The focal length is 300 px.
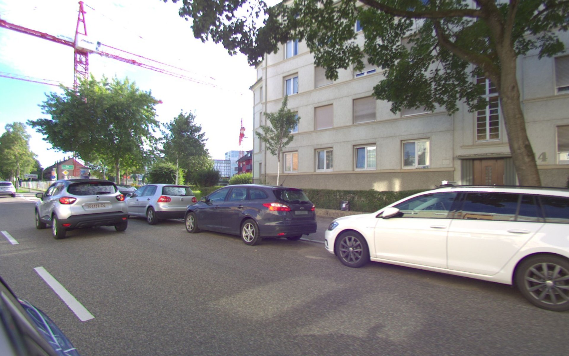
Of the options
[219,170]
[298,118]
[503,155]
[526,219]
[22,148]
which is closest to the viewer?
[526,219]

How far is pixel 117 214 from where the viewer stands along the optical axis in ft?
24.5

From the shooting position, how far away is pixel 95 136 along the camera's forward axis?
82.7 ft

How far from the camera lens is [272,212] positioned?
22.0 ft

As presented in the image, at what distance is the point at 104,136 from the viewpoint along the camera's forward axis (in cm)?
2467

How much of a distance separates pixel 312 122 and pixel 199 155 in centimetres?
858

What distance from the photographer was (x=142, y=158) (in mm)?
27555

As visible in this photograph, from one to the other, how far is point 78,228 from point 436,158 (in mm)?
16396

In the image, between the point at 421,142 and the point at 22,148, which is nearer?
the point at 421,142

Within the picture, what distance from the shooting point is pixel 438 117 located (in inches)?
637

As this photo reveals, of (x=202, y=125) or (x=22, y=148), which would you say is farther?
(x=22, y=148)

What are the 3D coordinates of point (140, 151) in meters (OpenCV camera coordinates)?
(-13.08, -2.31, 27.66)

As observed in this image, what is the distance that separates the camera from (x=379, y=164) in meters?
18.4

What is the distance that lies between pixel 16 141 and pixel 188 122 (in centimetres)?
8360

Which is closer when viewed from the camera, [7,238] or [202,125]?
[7,238]

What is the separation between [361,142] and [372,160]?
136 centimetres

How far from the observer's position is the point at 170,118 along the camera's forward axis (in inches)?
794

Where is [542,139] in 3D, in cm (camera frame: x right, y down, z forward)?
(1188, -166, 1337)

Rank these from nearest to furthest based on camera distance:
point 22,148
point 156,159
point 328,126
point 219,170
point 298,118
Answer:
point 298,118 < point 328,126 < point 219,170 < point 156,159 < point 22,148

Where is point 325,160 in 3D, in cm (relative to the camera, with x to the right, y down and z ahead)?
(329, -116, 2140)

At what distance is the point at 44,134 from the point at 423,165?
2648cm

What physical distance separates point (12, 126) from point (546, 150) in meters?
102

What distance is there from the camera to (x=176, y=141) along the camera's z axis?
59.1ft
